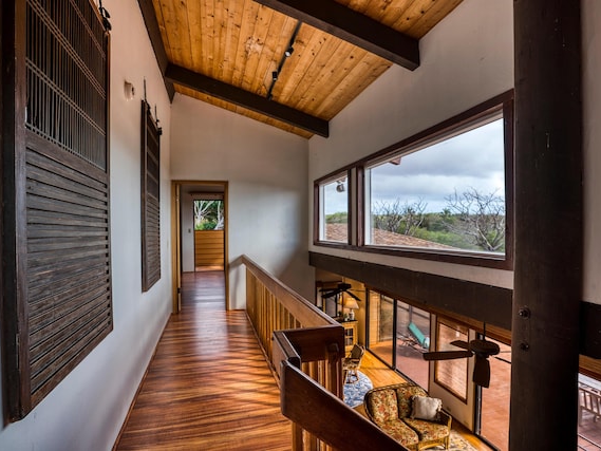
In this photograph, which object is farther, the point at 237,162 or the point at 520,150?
the point at 237,162

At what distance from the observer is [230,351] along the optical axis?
3472mm

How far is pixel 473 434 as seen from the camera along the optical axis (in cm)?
537

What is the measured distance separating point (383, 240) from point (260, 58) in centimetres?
284

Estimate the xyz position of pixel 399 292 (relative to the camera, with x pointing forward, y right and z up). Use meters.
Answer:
(3.56, 1.10, -0.74)

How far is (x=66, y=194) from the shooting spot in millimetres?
1379

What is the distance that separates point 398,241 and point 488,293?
147 cm

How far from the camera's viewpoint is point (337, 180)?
17.8ft

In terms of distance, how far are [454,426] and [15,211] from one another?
6.90 metres

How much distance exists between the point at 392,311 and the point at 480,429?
2.72m

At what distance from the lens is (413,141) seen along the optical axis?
10.9 ft

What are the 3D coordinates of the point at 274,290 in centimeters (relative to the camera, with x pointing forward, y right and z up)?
(255, -22, -53)

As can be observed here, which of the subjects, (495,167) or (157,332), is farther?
(157,332)

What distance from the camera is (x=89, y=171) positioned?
1651 millimetres

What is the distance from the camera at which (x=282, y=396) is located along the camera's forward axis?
0.84m

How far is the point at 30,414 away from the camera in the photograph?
1099 millimetres

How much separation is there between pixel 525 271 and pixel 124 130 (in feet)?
9.17

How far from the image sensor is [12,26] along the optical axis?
3.24 ft

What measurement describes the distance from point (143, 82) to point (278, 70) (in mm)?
1677

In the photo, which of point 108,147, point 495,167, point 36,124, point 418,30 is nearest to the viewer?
point 36,124

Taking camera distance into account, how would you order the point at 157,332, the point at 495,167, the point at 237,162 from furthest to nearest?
1. the point at 237,162
2. the point at 157,332
3. the point at 495,167

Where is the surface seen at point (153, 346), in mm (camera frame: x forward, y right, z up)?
(3456, -1625, -1342)

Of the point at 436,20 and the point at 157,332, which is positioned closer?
the point at 436,20
